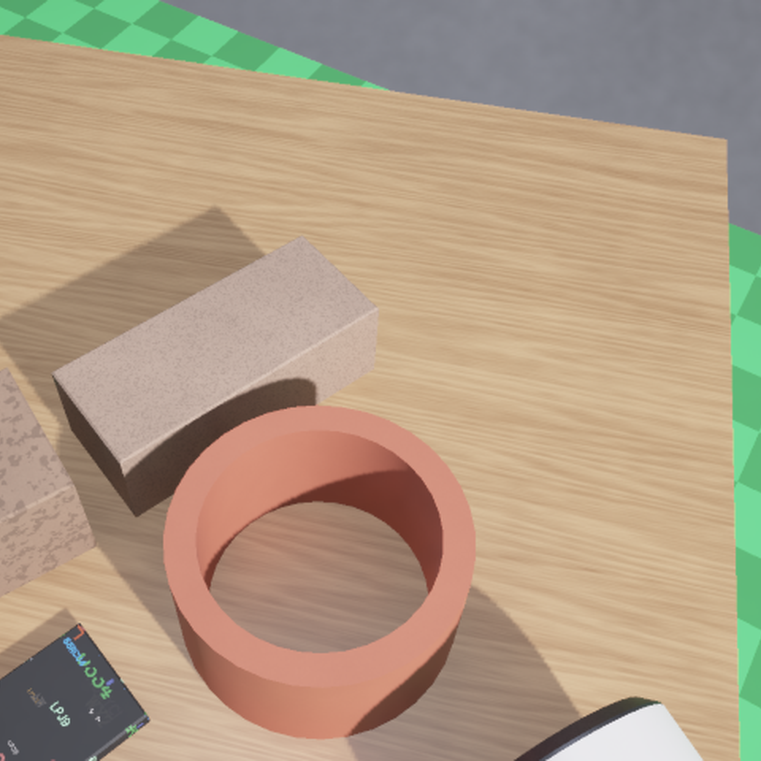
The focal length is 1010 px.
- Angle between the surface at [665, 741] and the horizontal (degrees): 34
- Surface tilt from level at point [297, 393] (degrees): 90
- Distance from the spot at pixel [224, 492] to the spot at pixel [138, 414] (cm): 4.2
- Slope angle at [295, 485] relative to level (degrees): 90
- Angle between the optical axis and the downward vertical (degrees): 36
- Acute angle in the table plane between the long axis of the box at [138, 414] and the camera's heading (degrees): 46
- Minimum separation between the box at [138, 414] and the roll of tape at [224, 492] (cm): 1.7
